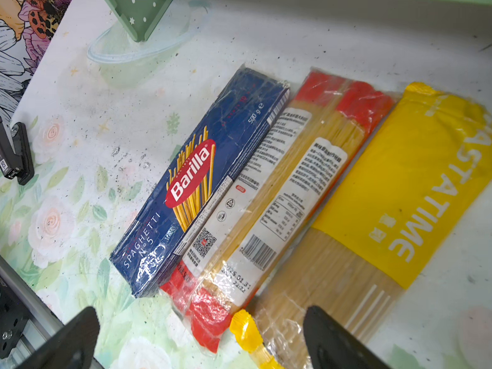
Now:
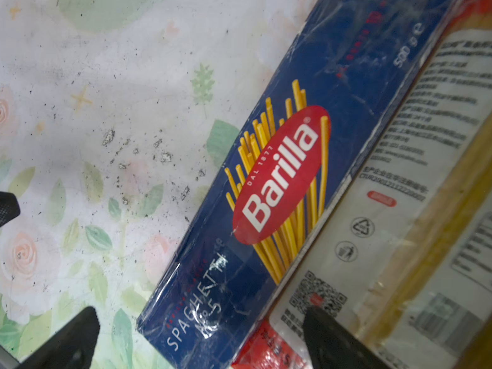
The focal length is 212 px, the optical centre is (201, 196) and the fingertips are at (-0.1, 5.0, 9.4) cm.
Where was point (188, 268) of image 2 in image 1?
[142, 223]
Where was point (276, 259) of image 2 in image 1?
[183, 216]
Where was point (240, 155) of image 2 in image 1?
[176, 162]
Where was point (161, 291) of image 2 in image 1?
[127, 237]
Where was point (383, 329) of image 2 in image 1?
[228, 254]
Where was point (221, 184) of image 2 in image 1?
[166, 177]
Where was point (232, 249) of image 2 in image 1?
[162, 210]
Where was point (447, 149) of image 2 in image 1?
[269, 164]
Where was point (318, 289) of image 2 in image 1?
[205, 236]
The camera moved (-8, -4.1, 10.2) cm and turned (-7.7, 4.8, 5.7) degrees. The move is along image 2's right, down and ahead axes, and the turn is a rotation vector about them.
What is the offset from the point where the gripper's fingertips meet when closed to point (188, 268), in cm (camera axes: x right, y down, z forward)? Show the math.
Same point in image 1: (142, 223)
Lens distortion: small
Corrected for the turn = (142, 223) rotated by (7.7, -4.8, -5.7) degrees = (125, 201)
Shift in y = 201 - 268 = -67 px
Pixels from centre = 201 - 196 = 5 px
Depth = (focal length × move down - pixels from centre × move ahead) / shift = (212 × (-4.1) - 5 × 10.2) / (-67) = (-869.2 - 51) / (-67) = -920.2 / (-67) = 13.7 cm
Right of the camera ≈ -0.9 cm
Down from the camera ≈ 4.3 cm
Offset = (right, down, depth) - fingertips = (-0.9, 4.3, 13.7) - (-0.1, 5.0, 9.4) = (-0.8, -0.7, 4.3) cm
Between the fingers? no
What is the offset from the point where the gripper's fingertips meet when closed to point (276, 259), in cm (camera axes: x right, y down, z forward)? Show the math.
Same point in image 1: (183, 216)
Lens distortion: small
Corrected for the turn = (183, 216) rotated by (7.7, -4.8, -5.7) degrees = (166, 190)
Shift in x = 166 - 276 = -110 px
Pixels from centre = 166 - 201 = -35 px
Depth = (focal length × move right - pixels from centre × move ahead) / shift = (212 × (-8) - (-35) × 10.2) / (-110) = (-1696 - (-357)) / (-110) = -1339 / (-110) = 12.2 cm
Right of the camera ≈ 4.3 cm
Down from the camera ≈ 3.3 cm
Offset = (right, down, depth) - fingertips = (4.3, 3.3, 12.2) - (-0.1, 5.0, 9.4) = (4.4, -1.7, 2.8) cm
Between the fingers? no
